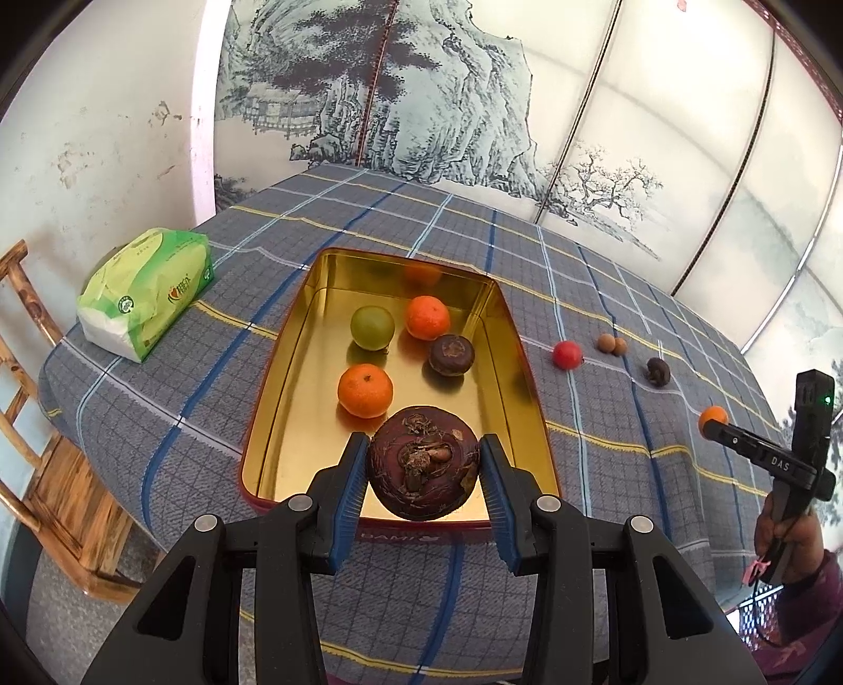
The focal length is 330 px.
<question>If the green fruit at <373, 324> is dragged toward the smaller brown fruit at <607, 341>, which side of the green fruit at <373, 324> leads, right or left?</question>
<answer>right</answer>
<question>After rotating the image 180 degrees, does the green fruit at <373, 324> appear to the left of the smaller brown fruit at <607, 341>?</question>
<answer>no</answer>
